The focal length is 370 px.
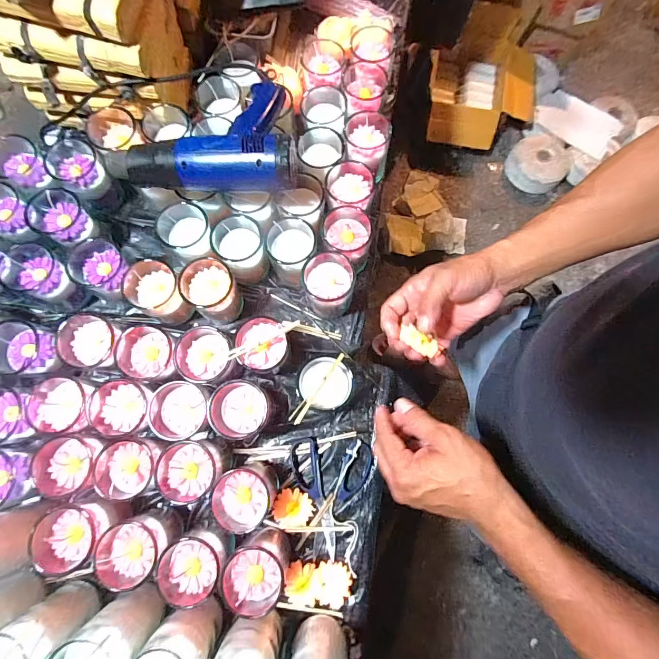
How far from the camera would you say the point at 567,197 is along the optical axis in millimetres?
373

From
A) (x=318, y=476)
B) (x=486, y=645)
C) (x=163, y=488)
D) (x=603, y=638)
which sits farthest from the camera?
(x=486, y=645)

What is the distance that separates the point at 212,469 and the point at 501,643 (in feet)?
3.782

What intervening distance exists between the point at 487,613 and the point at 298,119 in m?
1.376

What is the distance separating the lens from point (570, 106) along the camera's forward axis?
1.416 metres

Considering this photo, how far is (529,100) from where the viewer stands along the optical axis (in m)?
1.409

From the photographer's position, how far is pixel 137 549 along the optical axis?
1.448 ft

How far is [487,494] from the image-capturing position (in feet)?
1.010

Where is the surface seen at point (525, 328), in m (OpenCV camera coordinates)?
(0.271, -0.002, 0.509)

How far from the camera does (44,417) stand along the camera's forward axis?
1.525 ft

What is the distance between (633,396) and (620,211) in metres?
0.215

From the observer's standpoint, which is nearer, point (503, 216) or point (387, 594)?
point (387, 594)

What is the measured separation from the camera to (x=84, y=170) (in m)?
0.550

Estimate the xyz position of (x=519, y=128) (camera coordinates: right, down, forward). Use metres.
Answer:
(0.726, -0.768, 1.408)

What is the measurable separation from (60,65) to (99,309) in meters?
0.339

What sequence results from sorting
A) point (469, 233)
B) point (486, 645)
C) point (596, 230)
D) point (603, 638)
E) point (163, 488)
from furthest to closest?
1. point (469, 233)
2. point (486, 645)
3. point (163, 488)
4. point (596, 230)
5. point (603, 638)

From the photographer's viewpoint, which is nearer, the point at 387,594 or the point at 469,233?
the point at 387,594

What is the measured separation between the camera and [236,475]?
45.1 cm

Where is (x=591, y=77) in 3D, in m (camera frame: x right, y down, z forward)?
(1.117, -1.074, 1.569)

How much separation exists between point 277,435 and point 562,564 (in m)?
0.358

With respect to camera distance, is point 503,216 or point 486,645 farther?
point 503,216

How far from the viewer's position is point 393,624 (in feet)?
3.759

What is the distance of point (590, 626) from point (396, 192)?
1397 millimetres
